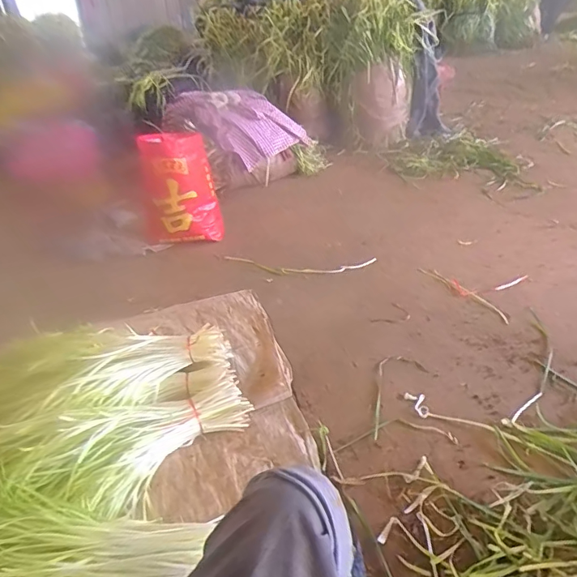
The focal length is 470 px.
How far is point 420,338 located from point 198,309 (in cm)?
65.0

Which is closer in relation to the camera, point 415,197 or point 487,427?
point 487,427

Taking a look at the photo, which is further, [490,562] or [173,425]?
[173,425]

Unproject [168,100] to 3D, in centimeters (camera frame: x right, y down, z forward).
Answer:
(-65.6, -102.2, 257.7)

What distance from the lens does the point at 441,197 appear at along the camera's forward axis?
2.023 meters

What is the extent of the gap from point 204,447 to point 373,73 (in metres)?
2.027

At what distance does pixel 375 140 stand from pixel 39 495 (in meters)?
2.246

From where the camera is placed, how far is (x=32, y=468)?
89.2 centimetres

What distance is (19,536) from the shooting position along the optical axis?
0.773 metres

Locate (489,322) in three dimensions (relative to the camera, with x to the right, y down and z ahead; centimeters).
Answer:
(55.2, 9.4, 129.7)

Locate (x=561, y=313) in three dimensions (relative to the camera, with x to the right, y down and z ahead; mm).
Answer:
(751, 68, 1303)

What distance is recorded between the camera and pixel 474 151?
7.496ft

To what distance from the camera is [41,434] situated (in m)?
0.935

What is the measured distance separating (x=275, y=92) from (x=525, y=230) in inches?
56.95

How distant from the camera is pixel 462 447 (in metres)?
0.974

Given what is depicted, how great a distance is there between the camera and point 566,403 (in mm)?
1051

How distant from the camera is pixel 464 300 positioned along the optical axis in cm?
139.1

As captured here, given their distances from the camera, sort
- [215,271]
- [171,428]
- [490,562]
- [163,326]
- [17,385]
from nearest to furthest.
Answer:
[490,562] → [171,428] → [17,385] → [163,326] → [215,271]

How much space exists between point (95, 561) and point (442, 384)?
0.796 m

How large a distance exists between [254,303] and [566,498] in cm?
91.2

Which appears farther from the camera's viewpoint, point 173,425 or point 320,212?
point 320,212

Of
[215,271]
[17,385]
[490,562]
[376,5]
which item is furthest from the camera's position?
[376,5]

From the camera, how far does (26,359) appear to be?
45.12 inches
